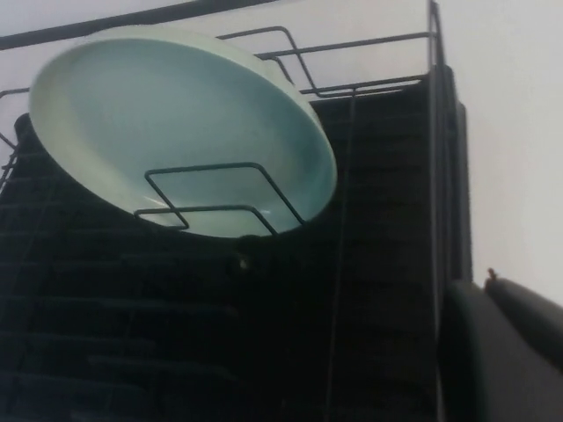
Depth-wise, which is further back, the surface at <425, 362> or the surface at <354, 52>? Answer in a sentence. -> In terms of distance to the camera, between the surface at <425, 362> and the surface at <354, 52> the larger belongs to the surface at <354, 52>.
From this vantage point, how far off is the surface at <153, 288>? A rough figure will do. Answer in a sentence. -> The distance between the camera and the surface at <153, 288> comes out to 0.40 m.
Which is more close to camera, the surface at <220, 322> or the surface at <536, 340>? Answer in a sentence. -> Of the surface at <220, 322> and the surface at <536, 340>, nearest the camera position is the surface at <536, 340>.
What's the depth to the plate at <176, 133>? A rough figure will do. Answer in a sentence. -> From where the picture was taken, the plate at <176, 133> is about 0.33 m away.
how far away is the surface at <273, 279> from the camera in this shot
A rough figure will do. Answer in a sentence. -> The surface at <273, 279> is at a depth of 0.37 m.
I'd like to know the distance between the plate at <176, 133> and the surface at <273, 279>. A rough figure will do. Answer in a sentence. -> The real-world distance between the plate at <176, 133> and the surface at <273, 279> is approximately 0.12 m.
